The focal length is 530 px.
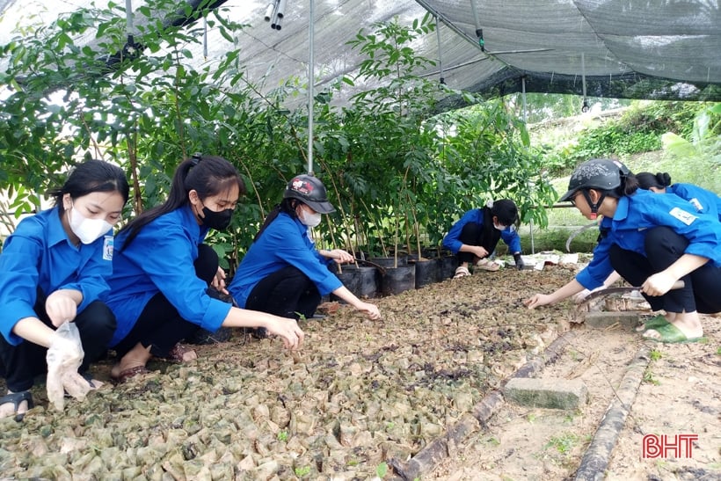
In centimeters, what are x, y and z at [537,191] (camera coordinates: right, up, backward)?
(181, 50, -545)

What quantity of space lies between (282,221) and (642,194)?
1764mm

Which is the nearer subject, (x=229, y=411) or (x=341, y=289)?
(x=229, y=411)

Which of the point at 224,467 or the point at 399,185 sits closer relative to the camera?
the point at 224,467

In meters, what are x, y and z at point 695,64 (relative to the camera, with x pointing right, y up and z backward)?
(2.69, 1.41, -4.29)

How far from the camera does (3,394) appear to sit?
6.68ft

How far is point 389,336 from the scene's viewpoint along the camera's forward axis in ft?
8.98

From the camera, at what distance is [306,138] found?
3646 millimetres

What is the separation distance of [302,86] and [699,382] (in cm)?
304

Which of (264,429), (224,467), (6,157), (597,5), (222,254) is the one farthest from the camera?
(597,5)

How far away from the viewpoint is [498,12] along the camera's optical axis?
4.14 meters

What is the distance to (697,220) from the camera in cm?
233

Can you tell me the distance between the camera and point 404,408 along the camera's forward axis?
1.68 metres

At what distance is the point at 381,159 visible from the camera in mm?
4223

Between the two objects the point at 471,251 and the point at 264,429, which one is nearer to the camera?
the point at 264,429

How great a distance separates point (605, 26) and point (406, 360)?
3.23 m

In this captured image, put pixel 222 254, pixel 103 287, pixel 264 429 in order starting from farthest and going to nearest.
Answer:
pixel 222 254
pixel 103 287
pixel 264 429

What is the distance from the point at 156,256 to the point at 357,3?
10.6 ft

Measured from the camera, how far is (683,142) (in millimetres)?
9367

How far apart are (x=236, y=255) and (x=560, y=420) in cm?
243

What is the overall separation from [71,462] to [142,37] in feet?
5.96

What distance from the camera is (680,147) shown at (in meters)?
9.30

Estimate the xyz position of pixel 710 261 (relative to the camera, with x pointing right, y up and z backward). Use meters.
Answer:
(1.59, -0.10, -2.42)
